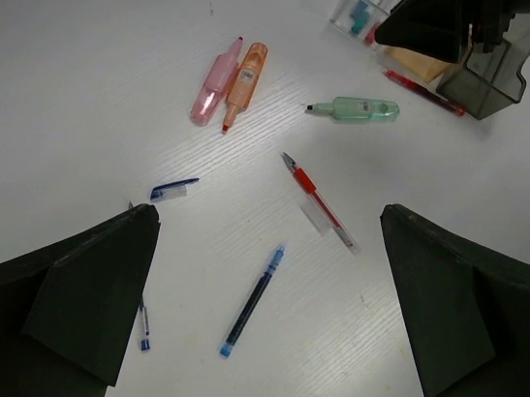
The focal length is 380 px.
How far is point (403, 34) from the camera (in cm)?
30.2
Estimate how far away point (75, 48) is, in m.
0.401
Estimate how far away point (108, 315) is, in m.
0.109
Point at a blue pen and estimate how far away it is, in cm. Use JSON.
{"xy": [226, 351], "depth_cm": 35.0}
